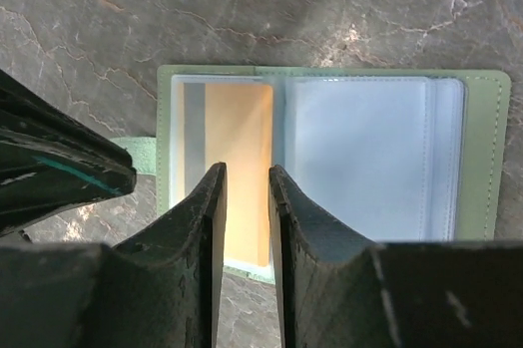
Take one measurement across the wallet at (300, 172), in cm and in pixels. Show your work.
Actual size ≈ 15.9 cm
Edges: (156, 170), (499, 177)
Apparent size = sqrt((499 - 156)^2 + (177 - 170)^2) = 343 px
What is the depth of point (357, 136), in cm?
15.7
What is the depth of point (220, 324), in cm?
21.1
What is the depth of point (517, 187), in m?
0.142
